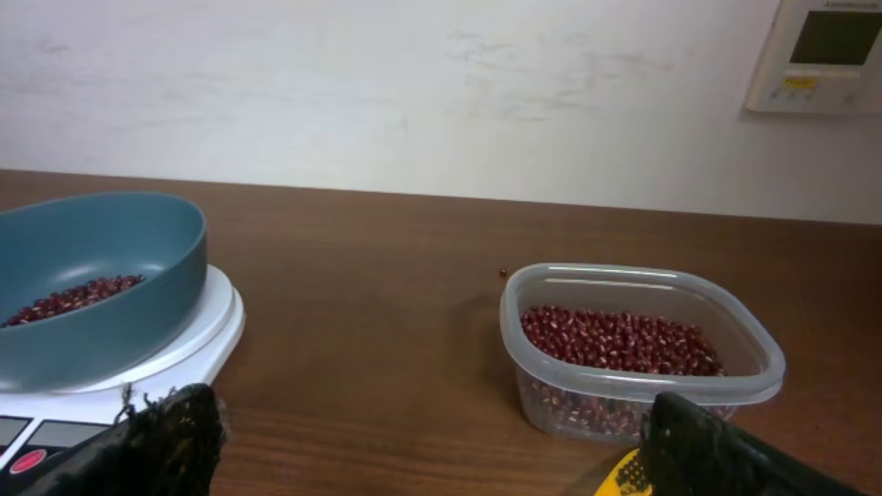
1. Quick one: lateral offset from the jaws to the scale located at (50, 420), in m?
left: 0.228 metres
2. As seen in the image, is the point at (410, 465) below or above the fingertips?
below
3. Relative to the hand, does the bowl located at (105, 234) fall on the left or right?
left
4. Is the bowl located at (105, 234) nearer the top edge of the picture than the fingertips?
yes
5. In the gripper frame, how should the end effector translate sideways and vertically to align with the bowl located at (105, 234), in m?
left: 0.265 metres, down: 0.066 metres
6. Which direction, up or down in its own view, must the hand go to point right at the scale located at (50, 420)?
down
